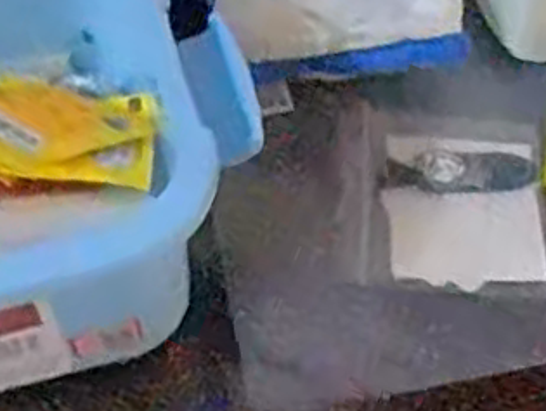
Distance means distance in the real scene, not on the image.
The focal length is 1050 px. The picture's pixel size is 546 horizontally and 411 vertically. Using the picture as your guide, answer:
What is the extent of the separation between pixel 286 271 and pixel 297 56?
0.093 m

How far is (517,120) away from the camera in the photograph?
0.469 m

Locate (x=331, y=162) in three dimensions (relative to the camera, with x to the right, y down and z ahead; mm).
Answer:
(25, -18, 445)

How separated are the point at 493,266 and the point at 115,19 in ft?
0.595

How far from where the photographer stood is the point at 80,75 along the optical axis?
0.431 metres

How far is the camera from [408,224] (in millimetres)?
433

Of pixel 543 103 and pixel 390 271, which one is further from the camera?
pixel 543 103

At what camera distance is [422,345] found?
1.343 ft

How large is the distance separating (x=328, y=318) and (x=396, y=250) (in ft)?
0.131

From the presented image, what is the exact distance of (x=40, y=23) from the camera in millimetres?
413

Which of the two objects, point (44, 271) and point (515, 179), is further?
point (515, 179)

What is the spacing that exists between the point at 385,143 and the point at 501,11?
88 mm

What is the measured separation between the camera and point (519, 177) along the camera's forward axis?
0.450 m

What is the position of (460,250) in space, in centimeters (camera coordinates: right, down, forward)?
(7.6, 1.8, 42.6)

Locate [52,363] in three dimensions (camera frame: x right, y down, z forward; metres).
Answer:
(-0.078, 0.056, 0.375)

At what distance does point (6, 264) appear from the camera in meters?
0.325

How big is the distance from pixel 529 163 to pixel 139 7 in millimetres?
178

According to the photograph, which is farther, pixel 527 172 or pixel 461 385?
pixel 527 172

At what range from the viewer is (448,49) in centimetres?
45.4

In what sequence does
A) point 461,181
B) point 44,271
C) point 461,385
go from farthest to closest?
point 461,181 > point 461,385 > point 44,271

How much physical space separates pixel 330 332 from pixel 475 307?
0.058m

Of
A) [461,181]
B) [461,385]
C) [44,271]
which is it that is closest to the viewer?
[44,271]

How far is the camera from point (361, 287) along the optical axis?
418 mm
